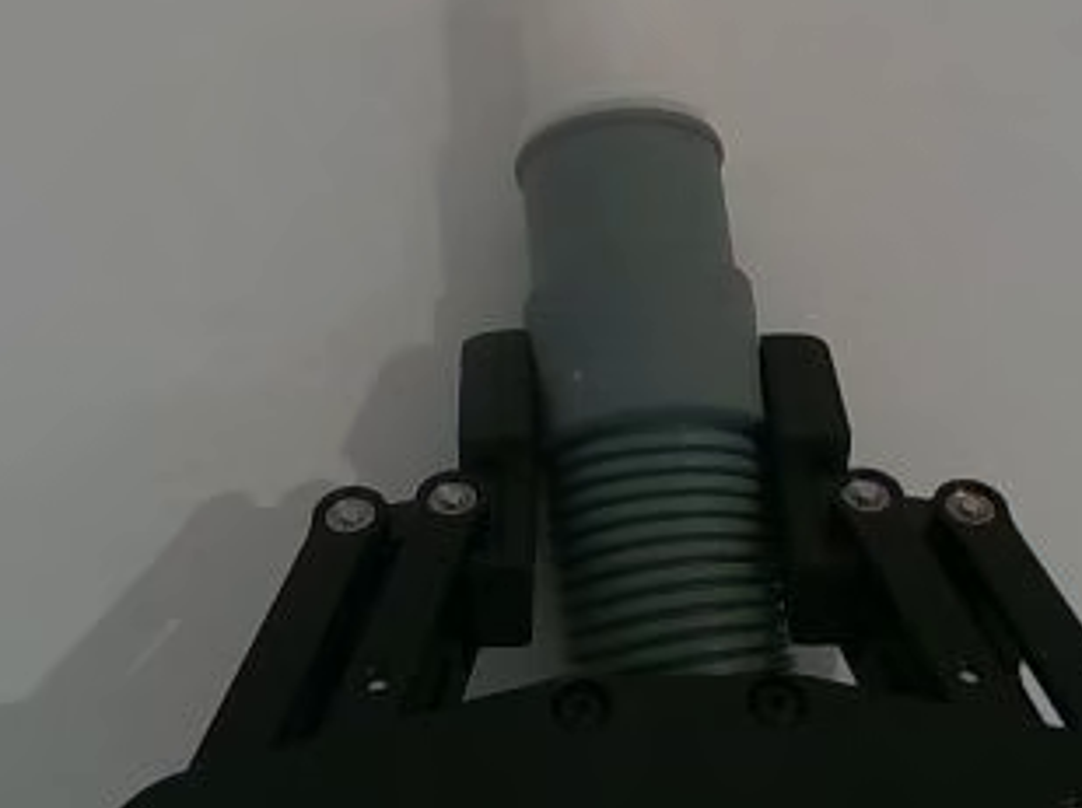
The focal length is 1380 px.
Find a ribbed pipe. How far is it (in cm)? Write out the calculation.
Pixel: (660, 508)
Endpoints: (557, 567), (768, 540)
Apparent size = √((768 - 557)² + (567 - 540)²) = 213 px
True size ≈ 2.2 cm
Depth = focal length · true size / apparent size = 1380 · 2.2 / 213 = 14.3 cm
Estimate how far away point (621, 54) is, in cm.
16.6
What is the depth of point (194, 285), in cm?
14.8
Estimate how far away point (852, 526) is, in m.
0.138
